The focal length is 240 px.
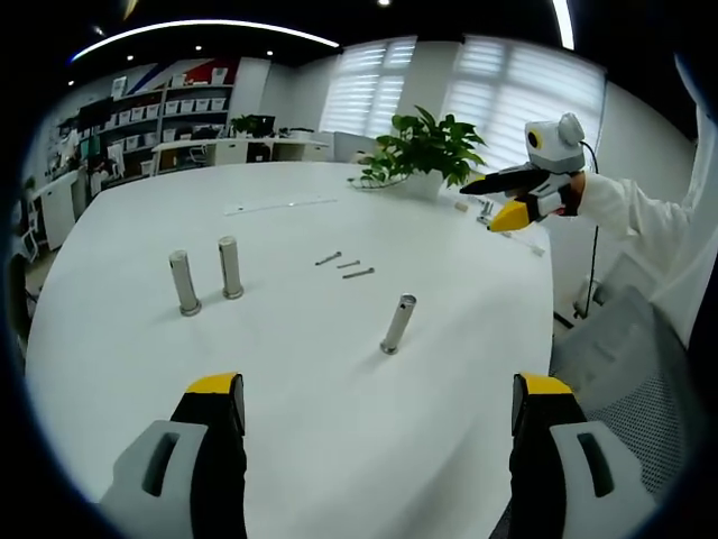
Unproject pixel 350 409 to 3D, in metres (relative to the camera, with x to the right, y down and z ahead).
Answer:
(-0.018, 0.105, 0.162)

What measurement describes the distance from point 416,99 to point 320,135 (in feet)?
6.252

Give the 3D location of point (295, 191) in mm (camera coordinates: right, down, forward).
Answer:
(-213, -224, 593)

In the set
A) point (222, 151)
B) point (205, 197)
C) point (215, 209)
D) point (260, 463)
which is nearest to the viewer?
point (260, 463)

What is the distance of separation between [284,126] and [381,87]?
2.851 m

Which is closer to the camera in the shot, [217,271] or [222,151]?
[217,271]

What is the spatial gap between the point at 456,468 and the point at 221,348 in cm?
21.9

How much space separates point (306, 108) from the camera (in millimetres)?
3751

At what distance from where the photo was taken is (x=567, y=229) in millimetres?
1670

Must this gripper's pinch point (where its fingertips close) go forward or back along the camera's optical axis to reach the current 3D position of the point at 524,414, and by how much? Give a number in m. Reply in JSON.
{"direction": "back", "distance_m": 0.048}

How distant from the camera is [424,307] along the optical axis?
297 mm

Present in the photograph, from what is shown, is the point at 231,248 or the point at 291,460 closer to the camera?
the point at 291,460

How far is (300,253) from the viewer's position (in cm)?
33.6

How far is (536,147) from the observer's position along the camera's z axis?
21.5 centimetres

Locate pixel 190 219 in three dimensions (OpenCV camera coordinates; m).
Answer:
(-0.350, -0.103, 0.343)

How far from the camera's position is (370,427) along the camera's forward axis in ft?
0.500

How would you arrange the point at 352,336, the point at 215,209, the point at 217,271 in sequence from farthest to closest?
the point at 215,209 → the point at 217,271 → the point at 352,336

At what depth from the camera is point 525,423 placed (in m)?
0.062

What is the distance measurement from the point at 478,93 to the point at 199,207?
2.759 meters

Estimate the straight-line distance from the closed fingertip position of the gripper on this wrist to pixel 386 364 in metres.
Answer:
0.097

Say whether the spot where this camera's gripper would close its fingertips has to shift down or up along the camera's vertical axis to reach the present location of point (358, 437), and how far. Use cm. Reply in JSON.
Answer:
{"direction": "down", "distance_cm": 6.1}

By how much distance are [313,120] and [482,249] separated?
447.7 centimetres

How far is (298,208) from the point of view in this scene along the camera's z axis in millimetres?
488

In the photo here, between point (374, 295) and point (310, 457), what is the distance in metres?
0.203

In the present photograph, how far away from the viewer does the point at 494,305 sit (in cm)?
33.9

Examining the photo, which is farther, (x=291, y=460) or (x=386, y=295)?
(x=386, y=295)

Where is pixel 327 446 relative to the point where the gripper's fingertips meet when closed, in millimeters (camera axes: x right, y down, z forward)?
(-36, 62, 16)
